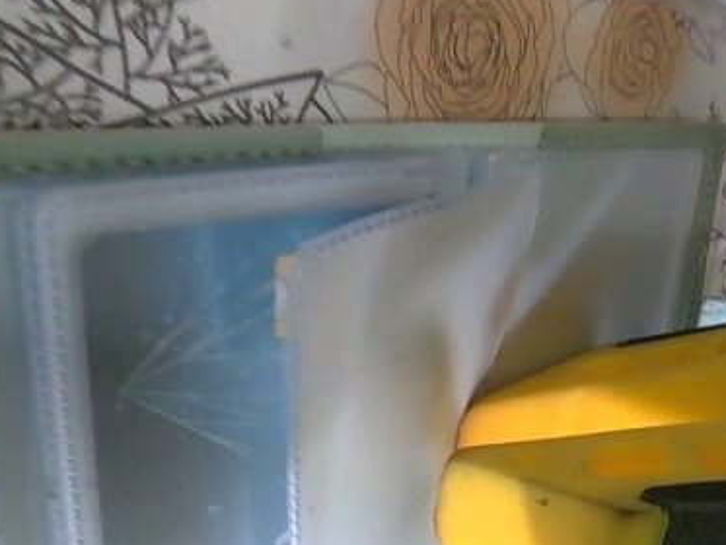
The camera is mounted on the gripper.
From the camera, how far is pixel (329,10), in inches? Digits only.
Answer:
4.0
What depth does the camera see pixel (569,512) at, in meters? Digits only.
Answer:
0.089
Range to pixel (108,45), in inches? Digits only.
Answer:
3.4
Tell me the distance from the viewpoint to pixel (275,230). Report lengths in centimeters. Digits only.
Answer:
10.2
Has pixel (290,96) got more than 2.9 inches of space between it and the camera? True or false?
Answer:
true
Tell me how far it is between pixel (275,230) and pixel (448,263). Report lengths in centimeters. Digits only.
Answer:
3.0
